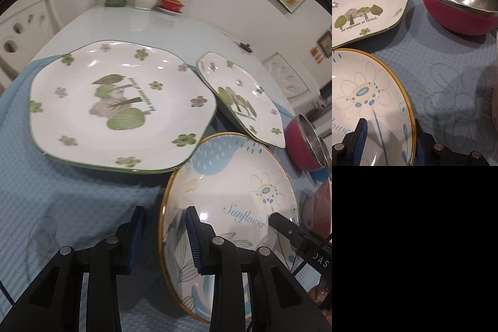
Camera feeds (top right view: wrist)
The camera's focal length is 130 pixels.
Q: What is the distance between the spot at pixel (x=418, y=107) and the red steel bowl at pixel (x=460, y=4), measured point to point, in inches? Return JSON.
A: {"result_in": 4.4}
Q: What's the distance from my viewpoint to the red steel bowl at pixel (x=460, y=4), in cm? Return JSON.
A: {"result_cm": 10.3}
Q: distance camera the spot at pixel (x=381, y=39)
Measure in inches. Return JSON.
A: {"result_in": 6.5}
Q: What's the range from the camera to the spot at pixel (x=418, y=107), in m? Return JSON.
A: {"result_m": 0.129}
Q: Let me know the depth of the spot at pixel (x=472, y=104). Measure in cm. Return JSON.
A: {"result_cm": 12.9}
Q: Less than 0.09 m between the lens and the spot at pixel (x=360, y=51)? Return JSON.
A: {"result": false}
